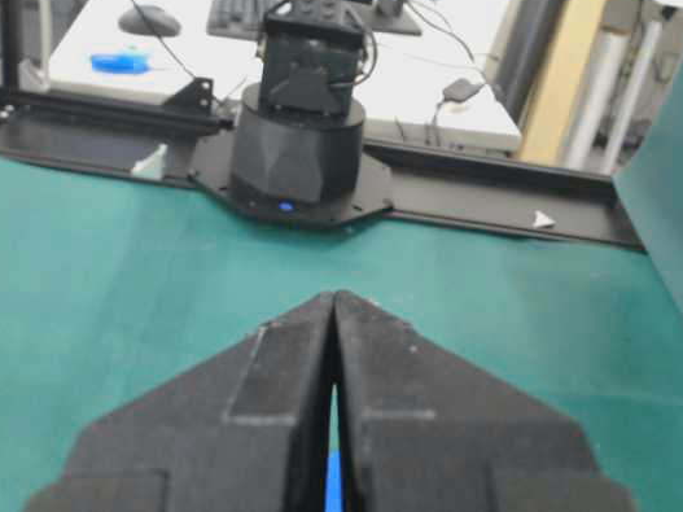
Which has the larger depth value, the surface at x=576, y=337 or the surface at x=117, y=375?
The surface at x=576, y=337 sits farther back.
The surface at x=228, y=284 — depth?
Depth: 65.6 cm.
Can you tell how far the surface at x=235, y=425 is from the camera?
Estimated at 9.0 cm.
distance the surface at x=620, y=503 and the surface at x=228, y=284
It's about 58.9 cm.
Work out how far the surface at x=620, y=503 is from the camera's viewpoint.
It's roughly 7.8 cm from the lens.
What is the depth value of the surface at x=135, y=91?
That's 101.8 cm.
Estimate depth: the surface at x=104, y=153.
Looks like 82.9 cm.
